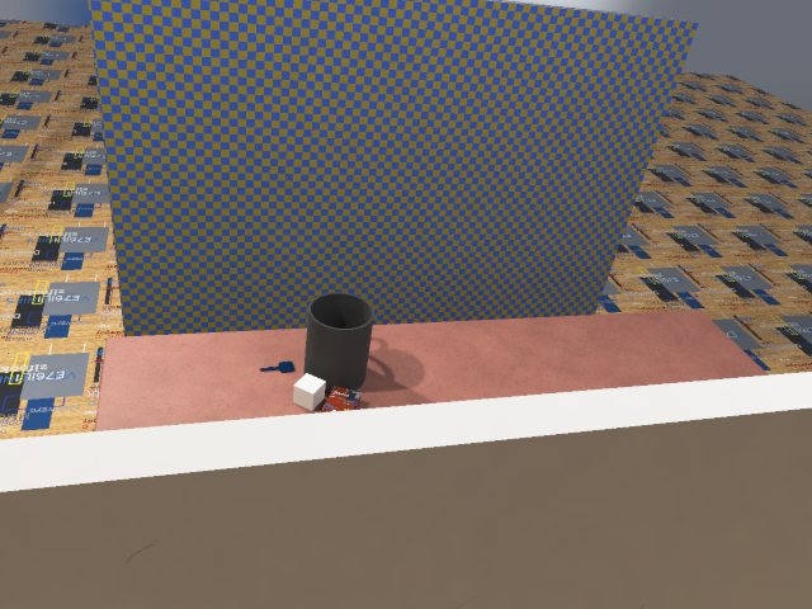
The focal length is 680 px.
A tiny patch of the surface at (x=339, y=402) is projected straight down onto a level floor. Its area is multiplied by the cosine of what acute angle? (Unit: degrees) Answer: 0
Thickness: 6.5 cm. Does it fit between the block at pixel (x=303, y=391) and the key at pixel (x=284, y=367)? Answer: no
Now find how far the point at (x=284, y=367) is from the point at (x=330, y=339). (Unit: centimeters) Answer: 12.1
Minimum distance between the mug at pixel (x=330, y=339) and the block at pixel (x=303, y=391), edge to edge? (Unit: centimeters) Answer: 0.9
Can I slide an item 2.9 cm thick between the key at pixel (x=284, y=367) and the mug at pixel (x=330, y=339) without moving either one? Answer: no
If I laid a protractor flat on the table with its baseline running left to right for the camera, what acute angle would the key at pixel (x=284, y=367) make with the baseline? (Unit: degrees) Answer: 19
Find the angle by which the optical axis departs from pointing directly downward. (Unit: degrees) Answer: 57
